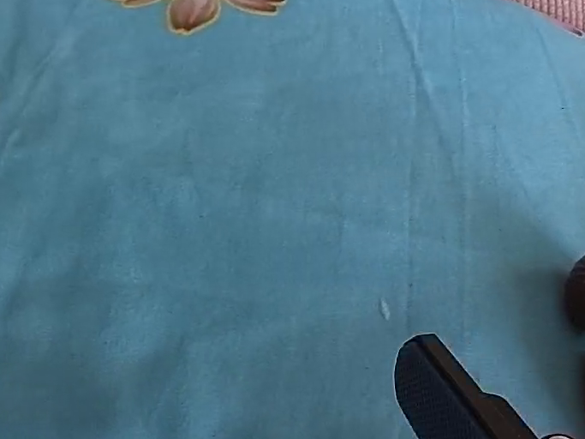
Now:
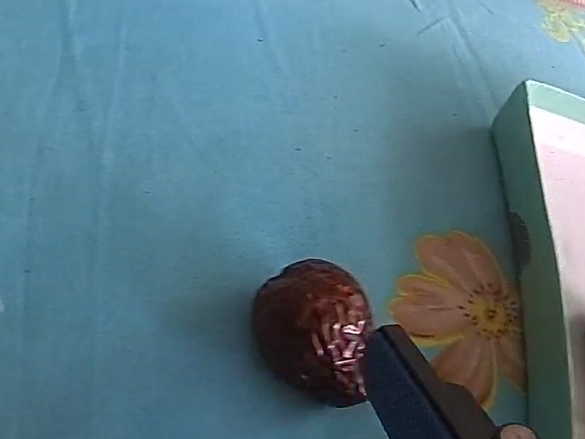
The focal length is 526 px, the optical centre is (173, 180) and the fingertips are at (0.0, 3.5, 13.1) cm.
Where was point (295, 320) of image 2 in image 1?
out of view
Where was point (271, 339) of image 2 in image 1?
out of view
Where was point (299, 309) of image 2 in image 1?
out of view
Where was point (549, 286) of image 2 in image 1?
out of view
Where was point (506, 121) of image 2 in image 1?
out of view
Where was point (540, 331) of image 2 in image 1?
out of view
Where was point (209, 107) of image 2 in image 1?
[534, 162]
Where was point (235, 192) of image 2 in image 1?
[555, 240]
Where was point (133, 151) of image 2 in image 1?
[485, 190]
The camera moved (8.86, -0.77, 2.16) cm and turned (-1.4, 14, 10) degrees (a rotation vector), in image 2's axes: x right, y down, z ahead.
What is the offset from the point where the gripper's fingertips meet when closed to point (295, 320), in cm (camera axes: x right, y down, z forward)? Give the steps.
In image 1: out of view, so can't triangulate
Depth by eye: about 13.7 cm
Right of the camera: about 3.3 cm
Down from the camera: about 3.8 cm
From the fingertips = (right, down, depth) - fingertips = (3.3, 3.8, 13.7) - (0.0, 3.5, 13.1) = (3.3, 0.3, 0.6) cm
Between the fingers? maybe
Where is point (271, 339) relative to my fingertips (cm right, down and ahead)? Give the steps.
In image 1: out of view, so can't triangulate
Depth by eye: about 14.2 cm
Right of the camera: about 2.7 cm
Down from the camera: about 4.5 cm
From the fingertips = (right, down, depth) - fingertips = (2.7, 4.5, 14.2) - (0.0, 3.5, 13.1) = (2.7, 1.0, 1.1) cm
Between the fingers? maybe
